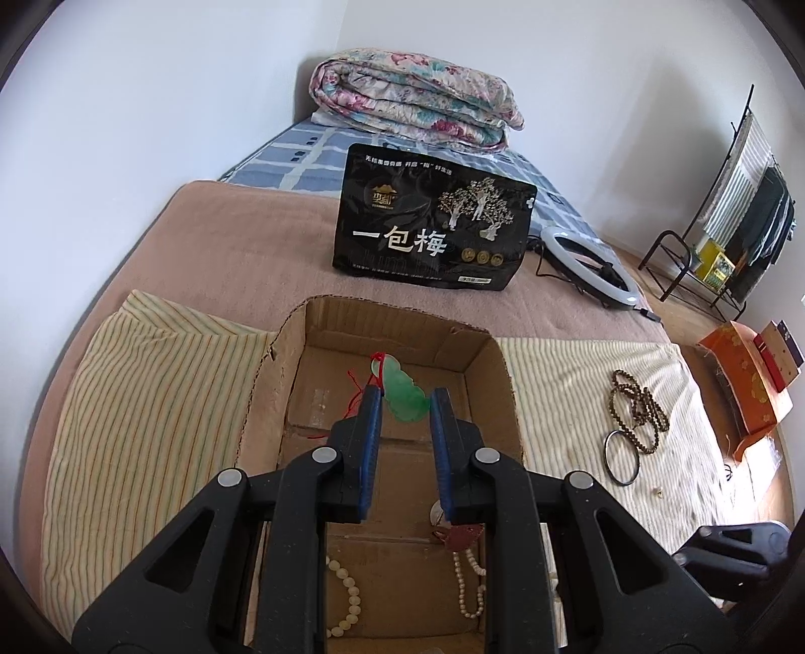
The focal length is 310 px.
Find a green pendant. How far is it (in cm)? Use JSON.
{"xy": [404, 398], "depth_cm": 12.5}
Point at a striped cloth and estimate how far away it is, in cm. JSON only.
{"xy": [151, 393], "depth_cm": 19.1}
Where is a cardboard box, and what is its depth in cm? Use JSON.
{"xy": [282, 383], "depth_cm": 21.5}
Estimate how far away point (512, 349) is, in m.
0.338
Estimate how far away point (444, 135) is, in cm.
94.2
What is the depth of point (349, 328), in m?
0.260
